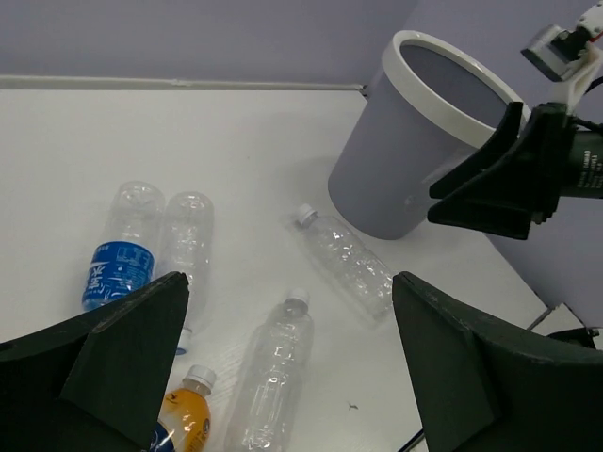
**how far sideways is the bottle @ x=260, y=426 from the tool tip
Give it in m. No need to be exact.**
left 0.04m

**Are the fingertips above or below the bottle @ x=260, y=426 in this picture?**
above

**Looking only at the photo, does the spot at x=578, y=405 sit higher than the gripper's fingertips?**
no

